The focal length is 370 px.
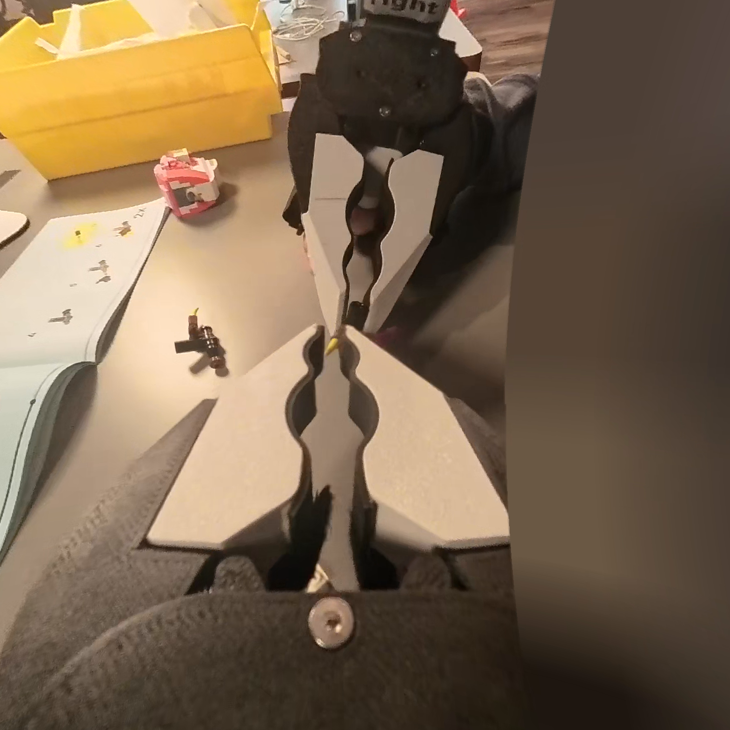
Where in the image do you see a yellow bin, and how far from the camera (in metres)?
(132, 80), 0.340 metres

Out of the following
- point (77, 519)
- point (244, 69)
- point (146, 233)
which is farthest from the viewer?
point (244, 69)

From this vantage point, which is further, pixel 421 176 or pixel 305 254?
pixel 305 254

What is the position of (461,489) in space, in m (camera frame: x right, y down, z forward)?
(0.018, 0.024, 0.075)

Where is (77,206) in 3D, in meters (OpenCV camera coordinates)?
(-0.290, -0.160, 0.356)

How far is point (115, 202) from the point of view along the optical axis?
35.6 cm

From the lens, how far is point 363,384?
10.2cm

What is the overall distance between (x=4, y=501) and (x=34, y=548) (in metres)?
0.029

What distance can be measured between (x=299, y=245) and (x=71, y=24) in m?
0.451

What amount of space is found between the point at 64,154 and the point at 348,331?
0.462m

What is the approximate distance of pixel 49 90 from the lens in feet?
1.090

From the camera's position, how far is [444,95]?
0.611 feet

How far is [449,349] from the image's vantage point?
0.215 m

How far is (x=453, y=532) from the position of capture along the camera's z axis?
6.7 centimetres

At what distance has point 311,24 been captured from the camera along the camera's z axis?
0.685 m

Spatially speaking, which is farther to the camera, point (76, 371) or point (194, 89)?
point (194, 89)

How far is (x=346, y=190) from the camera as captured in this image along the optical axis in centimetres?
17.8
